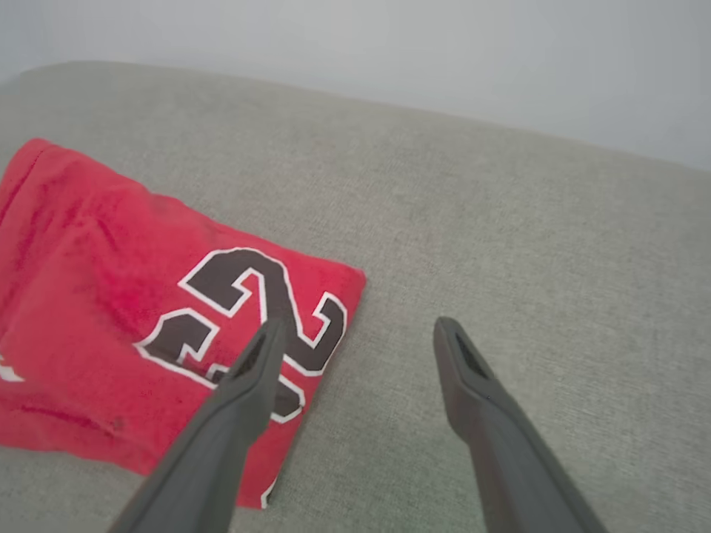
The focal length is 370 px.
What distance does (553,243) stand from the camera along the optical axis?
0.802ft

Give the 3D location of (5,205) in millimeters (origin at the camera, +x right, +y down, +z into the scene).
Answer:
(-186, -32, 186)

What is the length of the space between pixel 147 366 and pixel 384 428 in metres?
0.11

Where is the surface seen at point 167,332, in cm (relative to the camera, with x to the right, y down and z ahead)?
(-8.3, 3.0, 16.1)

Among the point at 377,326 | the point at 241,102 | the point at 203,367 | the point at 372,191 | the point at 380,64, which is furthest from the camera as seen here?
the point at 380,64

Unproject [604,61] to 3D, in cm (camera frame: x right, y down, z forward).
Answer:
(28.7, -23.6, 41.5)

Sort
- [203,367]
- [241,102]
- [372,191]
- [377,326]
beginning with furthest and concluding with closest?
[241,102] > [372,191] > [377,326] > [203,367]

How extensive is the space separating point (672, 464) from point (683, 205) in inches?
7.93

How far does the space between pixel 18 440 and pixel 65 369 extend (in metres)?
0.08

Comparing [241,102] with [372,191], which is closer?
[372,191]

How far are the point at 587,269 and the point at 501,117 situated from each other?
346mm

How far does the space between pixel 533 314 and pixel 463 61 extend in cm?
39.5

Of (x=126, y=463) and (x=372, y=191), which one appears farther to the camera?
(x=372, y=191)

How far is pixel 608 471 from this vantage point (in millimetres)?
165

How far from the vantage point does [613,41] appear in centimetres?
39.8

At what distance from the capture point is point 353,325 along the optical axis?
8.28 inches

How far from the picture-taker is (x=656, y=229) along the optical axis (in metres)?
0.26

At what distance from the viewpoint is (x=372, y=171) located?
29.3cm

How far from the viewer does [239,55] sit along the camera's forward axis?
1.881 feet

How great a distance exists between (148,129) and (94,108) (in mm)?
105

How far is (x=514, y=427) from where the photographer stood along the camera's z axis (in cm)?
7.3

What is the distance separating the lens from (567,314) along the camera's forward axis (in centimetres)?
21.2
